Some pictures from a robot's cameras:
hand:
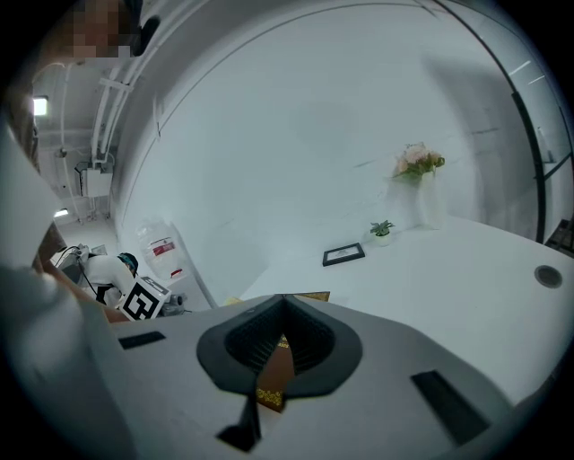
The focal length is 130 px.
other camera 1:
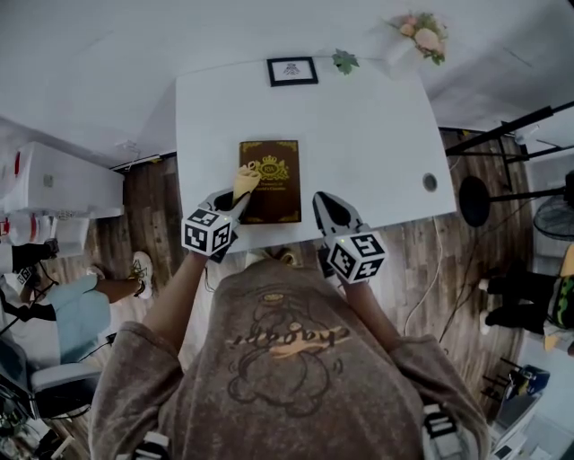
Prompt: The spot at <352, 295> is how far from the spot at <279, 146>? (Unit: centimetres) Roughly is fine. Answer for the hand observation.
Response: 62cm

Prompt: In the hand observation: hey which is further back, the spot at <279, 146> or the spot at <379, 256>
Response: the spot at <279, 146>

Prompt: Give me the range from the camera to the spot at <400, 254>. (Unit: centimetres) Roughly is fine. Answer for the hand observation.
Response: 34cm

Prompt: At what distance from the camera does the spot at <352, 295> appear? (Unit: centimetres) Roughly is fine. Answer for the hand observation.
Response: 28cm

